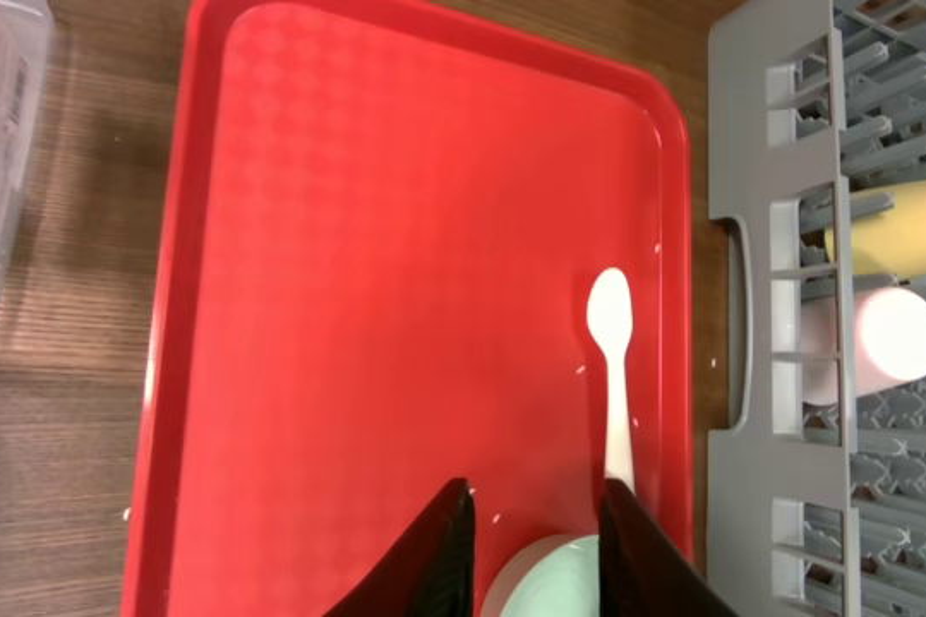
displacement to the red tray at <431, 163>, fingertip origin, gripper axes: 0.063 meters left, 0.007 meters up, 0.253 meters forward
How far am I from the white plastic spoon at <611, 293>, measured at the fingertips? about 0.262 meters
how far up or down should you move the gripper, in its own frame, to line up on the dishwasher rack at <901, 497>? 0.246 meters down
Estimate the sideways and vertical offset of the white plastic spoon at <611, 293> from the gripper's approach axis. 0.044 meters right, 0.073 meters down
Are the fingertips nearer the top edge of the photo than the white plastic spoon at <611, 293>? nope
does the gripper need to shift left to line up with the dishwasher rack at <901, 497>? nope
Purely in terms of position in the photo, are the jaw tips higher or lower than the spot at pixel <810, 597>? higher
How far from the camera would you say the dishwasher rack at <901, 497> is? about 0.426 meters
